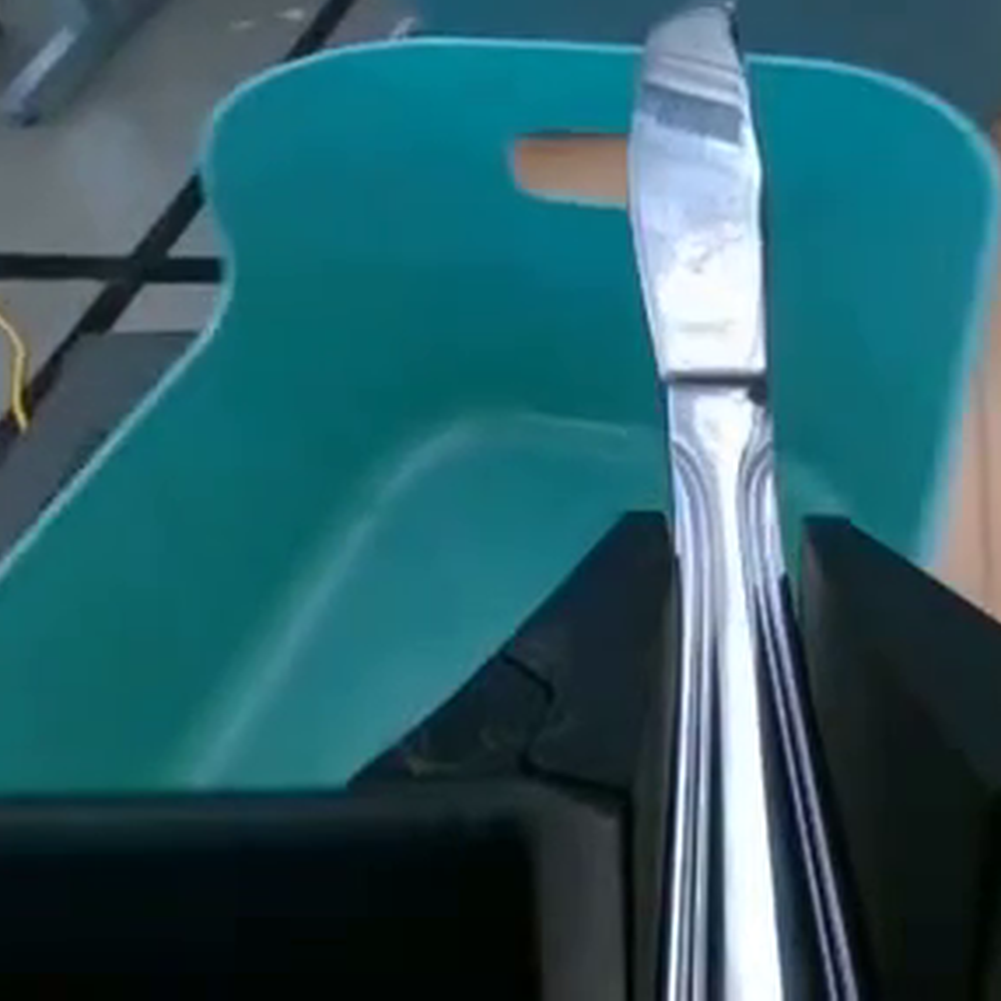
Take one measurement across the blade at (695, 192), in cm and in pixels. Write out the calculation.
Physical size ≈ 1.6 cm
Opposite edges: (631, 194), (761, 191)
Size in pixels = √((761 - 631)² + (194 - 191)²) = 130 px
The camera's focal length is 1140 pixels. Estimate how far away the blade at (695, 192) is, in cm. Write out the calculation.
Depth = focal length · physical size / size in pixels = 1140 · 1.6 / 130 = 14.0 cm
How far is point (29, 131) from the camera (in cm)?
239.4
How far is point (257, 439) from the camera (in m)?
0.285
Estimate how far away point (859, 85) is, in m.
0.237
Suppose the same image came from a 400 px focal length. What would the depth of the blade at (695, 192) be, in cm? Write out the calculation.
Depth = focal length · physical size / size in pixels = 400 · 1.6 / 130 = 4.9 cm
